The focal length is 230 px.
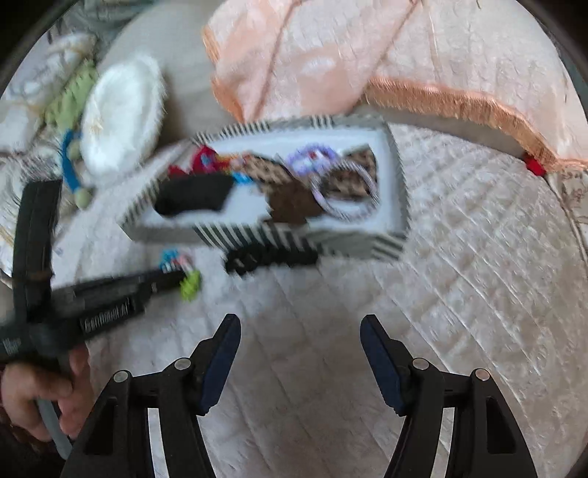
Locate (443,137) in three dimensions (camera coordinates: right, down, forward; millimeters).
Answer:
(254, -214, 287)

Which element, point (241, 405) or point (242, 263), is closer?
point (241, 405)

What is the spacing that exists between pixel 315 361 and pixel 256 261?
9.3 cm

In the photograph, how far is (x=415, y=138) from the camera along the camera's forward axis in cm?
28.7

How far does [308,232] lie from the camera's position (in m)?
0.166

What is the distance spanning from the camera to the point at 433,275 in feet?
0.531

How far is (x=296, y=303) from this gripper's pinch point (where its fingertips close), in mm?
42

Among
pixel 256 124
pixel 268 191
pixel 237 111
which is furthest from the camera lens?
pixel 237 111

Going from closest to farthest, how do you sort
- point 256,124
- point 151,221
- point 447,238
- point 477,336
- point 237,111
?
point 477,336, point 447,238, point 151,221, point 256,124, point 237,111

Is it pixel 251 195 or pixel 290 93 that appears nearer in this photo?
pixel 251 195

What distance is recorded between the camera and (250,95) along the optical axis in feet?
1.182

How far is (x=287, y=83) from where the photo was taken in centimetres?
32.7

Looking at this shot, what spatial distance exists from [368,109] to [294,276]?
33.6 cm

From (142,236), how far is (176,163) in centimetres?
15.3

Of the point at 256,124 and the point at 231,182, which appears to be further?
the point at 256,124

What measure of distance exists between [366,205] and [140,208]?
0.297 meters

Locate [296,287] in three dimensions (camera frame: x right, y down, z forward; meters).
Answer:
(0.001, 0.021, 0.179)

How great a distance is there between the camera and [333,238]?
0.167 metres

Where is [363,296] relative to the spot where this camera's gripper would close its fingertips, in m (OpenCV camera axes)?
(0.050, -0.010, 0.035)

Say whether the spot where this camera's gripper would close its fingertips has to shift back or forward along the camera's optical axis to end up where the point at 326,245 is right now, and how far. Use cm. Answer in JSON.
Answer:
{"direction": "forward", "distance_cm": 4.7}

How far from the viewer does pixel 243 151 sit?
32.8 cm

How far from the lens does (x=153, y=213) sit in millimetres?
285

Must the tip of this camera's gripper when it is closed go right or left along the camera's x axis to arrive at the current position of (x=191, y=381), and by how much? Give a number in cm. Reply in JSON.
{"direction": "left", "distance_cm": 3.8}

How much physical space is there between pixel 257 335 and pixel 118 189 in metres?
0.529

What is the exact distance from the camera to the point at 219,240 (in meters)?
0.203

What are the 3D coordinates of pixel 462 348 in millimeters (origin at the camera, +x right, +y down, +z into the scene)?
(120, 63, 122)

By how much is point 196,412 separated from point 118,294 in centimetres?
9.8
